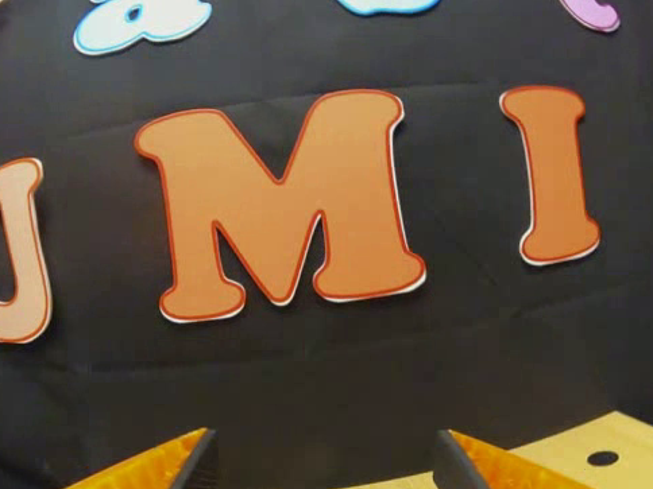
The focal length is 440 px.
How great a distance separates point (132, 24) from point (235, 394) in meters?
0.69

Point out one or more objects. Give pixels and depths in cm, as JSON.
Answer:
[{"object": "black cloth wall", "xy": [327, 350], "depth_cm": 61.1}]

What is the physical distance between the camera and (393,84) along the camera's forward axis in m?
0.59

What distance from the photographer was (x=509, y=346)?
62.7 cm

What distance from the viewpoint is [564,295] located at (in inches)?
24.58

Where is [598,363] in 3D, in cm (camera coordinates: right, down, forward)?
(48.6, 23.8, 63.4)

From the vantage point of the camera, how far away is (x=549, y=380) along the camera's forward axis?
2.062 ft

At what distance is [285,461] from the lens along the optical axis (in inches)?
24.53

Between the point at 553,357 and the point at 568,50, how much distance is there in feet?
1.99

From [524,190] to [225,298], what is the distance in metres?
0.48

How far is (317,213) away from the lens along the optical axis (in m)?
0.59

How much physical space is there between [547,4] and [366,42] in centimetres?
37.4

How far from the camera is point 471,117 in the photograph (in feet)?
1.98

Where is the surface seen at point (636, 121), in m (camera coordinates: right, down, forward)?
(0.574, -0.261, 0.620)

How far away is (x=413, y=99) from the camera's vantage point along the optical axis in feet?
1.96
